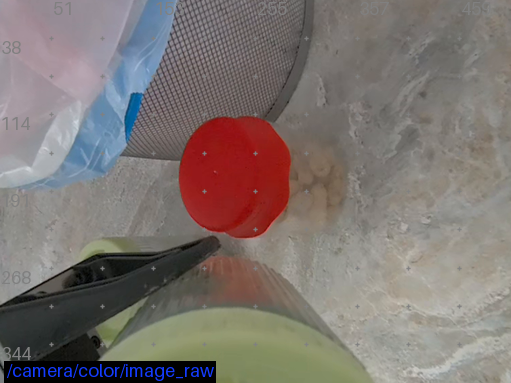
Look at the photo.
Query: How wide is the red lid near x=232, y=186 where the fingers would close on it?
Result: Around 7.1cm, I'd say.
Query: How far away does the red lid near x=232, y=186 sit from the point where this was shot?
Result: Maybe 27.4cm.
